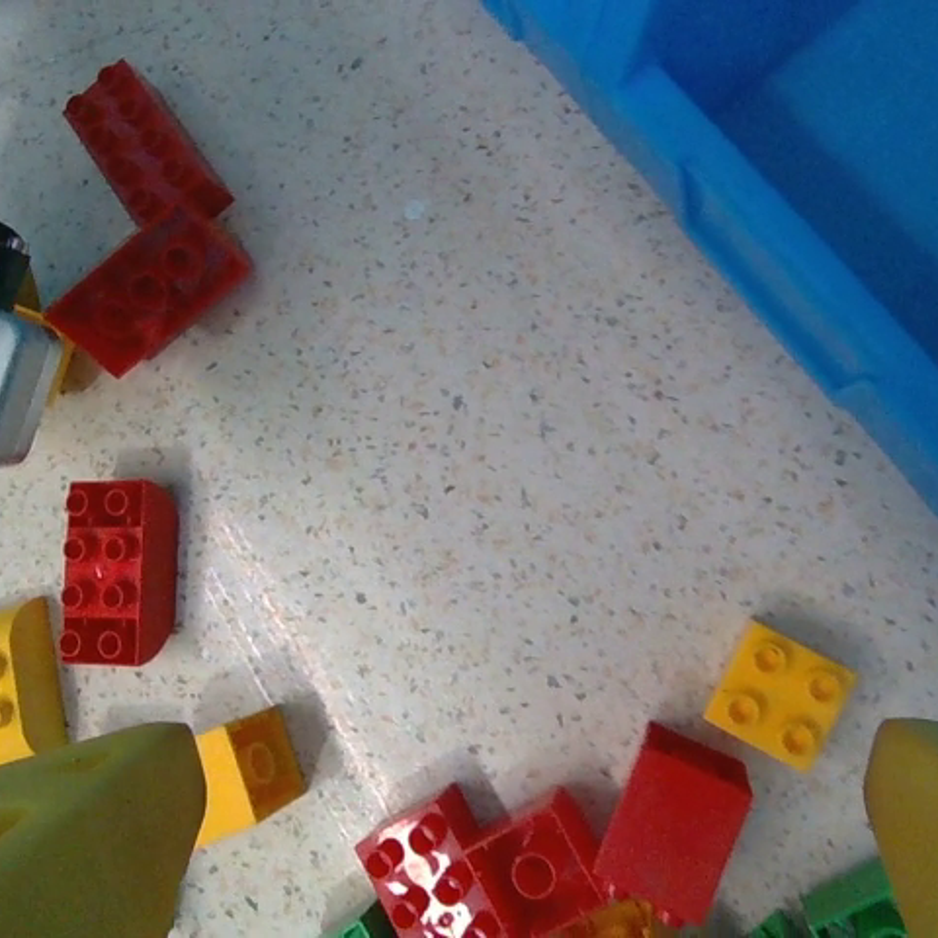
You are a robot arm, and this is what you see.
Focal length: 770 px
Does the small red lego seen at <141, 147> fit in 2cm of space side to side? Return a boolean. False
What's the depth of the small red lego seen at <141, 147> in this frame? Approximately 27.3cm
